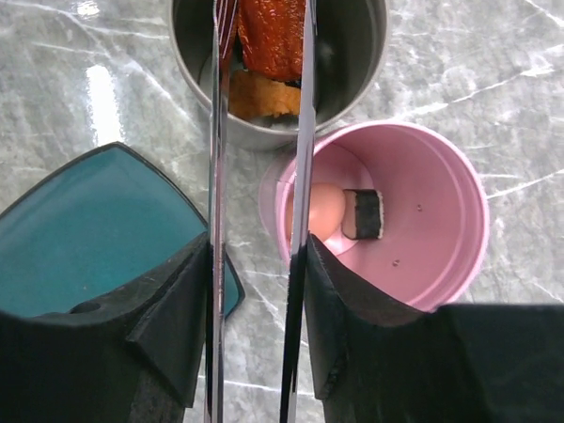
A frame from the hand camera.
1. Gripper needs to go left or right to reach the pink cup?
Right
2. Estimate the distance from the fingertips to the teal plate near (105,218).
20.2cm
3. What's the approach-axis offset to the pink cup from the fingertips?
3.3cm
